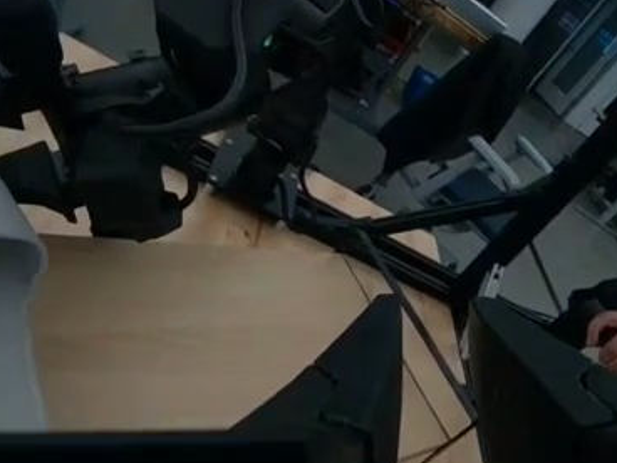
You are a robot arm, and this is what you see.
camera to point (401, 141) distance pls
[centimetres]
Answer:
238.9
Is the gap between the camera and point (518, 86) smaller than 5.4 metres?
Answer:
yes
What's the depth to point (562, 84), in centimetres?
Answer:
523.4
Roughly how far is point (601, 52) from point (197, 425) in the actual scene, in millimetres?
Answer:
5843
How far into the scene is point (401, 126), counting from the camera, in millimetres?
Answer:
2370
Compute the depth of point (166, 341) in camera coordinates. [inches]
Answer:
13.9
